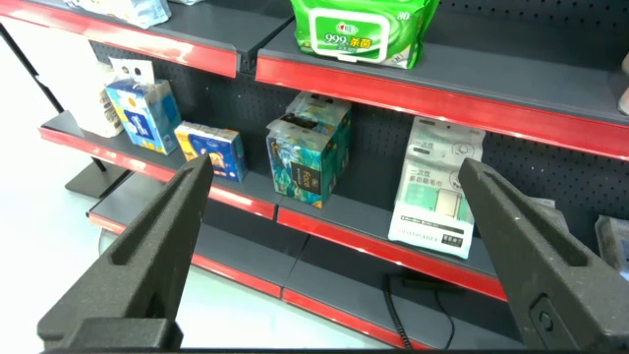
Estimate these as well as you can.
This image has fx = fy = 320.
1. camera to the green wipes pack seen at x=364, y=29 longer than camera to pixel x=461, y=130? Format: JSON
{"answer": false}
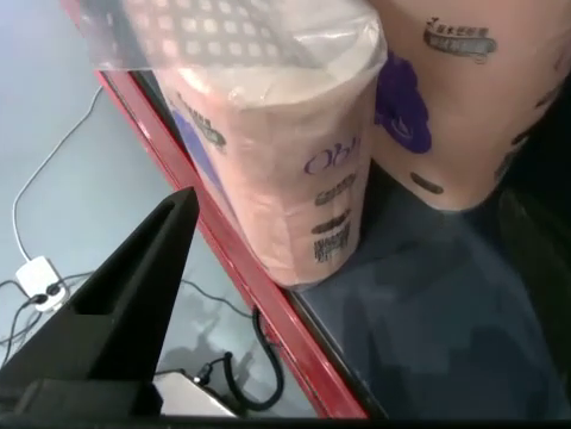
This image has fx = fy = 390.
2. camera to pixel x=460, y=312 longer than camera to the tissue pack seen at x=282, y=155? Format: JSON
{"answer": true}
